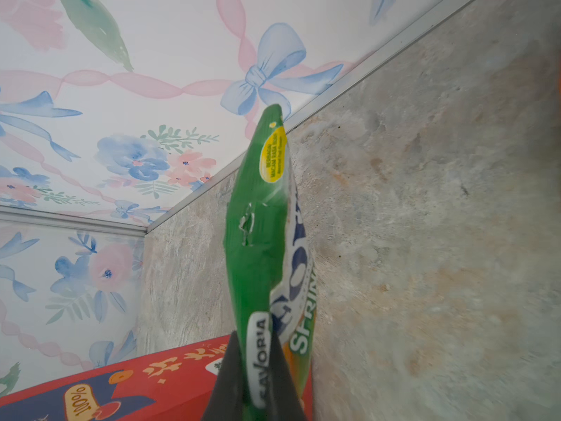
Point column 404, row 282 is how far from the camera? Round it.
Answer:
Estimated at 24 cm.
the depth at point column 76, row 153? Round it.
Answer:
Estimated at 41 cm.
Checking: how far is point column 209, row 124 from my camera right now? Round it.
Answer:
39 cm.
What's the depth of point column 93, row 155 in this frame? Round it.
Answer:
Looks like 42 cm.
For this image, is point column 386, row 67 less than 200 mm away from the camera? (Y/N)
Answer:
N
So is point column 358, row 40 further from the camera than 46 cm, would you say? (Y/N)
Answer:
N
